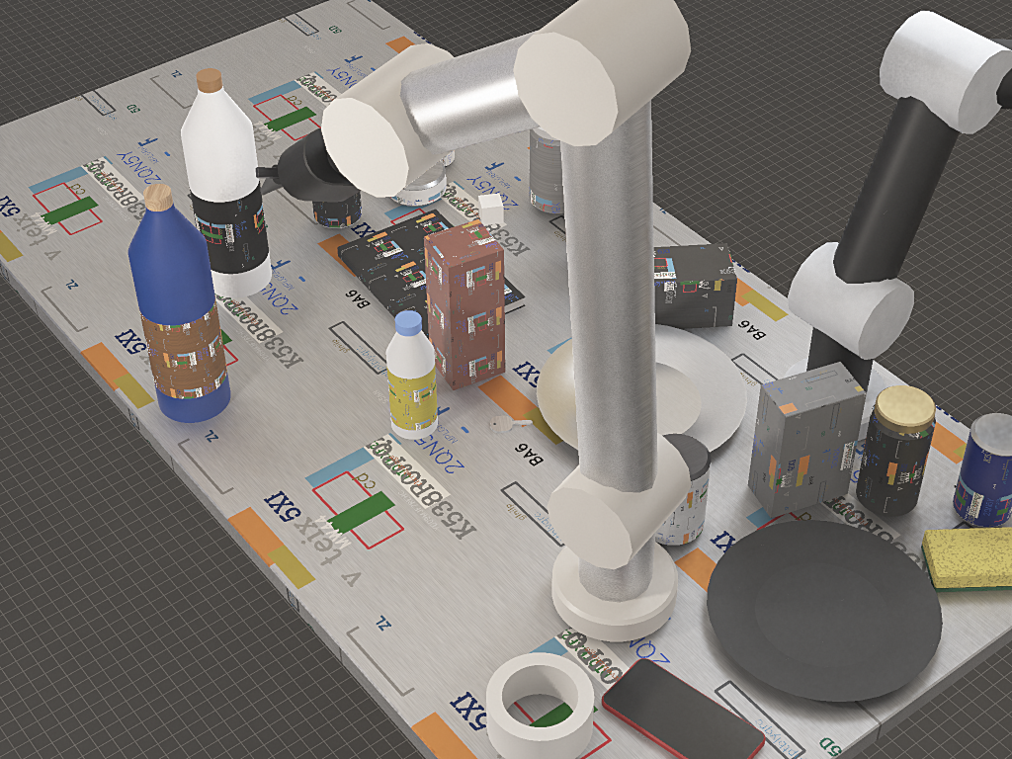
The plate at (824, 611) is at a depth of 181 centimetres.
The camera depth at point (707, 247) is 215 centimetres.
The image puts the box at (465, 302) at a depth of 199 centimetres.
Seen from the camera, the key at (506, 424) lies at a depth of 203 centimetres.
